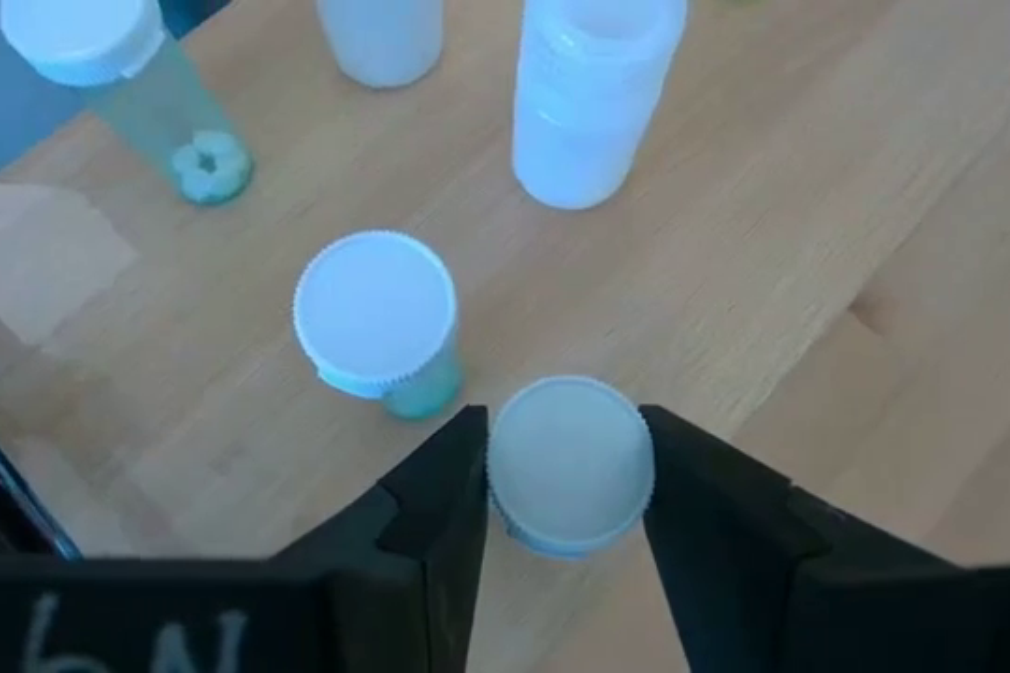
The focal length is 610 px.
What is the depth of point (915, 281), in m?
0.32
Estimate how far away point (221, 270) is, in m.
0.16
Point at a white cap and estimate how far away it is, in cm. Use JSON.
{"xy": [571, 445], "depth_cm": 9.4}
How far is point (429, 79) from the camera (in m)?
0.18
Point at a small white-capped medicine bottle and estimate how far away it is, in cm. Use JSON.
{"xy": [98, 45], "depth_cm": 11.2}
